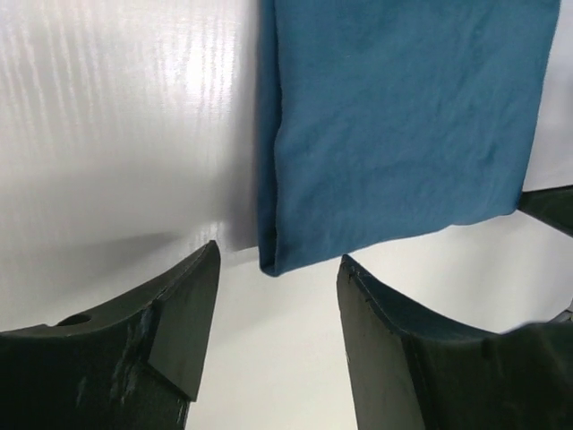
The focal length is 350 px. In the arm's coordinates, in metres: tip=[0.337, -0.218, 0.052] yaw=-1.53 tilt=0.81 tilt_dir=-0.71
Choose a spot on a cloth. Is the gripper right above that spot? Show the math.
Cloth: pixel (398, 105)
Spot straight below the gripper: (236, 239)
Offset right in the picture ≈ 0.098 m
Offset up in the picture ≈ 0.063 m
Picture right, in the arm's axes = (cos(yaw), sin(yaw)) = (cos(-1.53), sin(-1.53)) = (0.041, -0.999)
Picture up, in the arm's axes = (-sin(yaw), cos(yaw)) = (0.999, 0.041)
Move = offset right × picture right + offset up × picture up = 0.098 × (0.041, -0.999) + 0.063 × (0.999, 0.041) = (0.067, -0.095) m
Goal = tip + move = (0.337, -0.218) + (0.067, -0.095) = (0.404, -0.313) m
Length of the move = √(0.067² + (-0.095)²) = 0.116 m
Lined up (within 0.02 m)? 0.116 ≥ 0.02, so no
